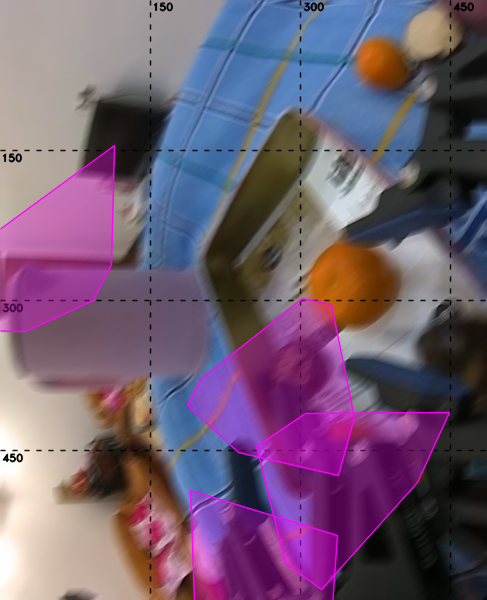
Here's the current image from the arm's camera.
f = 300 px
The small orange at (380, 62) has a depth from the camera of 121 mm.
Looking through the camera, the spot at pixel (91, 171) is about 1824 mm away.
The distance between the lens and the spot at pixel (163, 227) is 385 mm.
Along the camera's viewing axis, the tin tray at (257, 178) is 202 mm out.
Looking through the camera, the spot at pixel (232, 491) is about 141 mm away.
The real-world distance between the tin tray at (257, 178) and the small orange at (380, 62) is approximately 119 mm.
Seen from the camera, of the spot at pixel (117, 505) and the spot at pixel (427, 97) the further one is the spot at pixel (117, 505).
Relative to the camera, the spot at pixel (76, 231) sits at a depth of 3128 mm.
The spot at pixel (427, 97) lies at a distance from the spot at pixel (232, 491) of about 191 mm.
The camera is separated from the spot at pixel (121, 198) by 2557 mm.
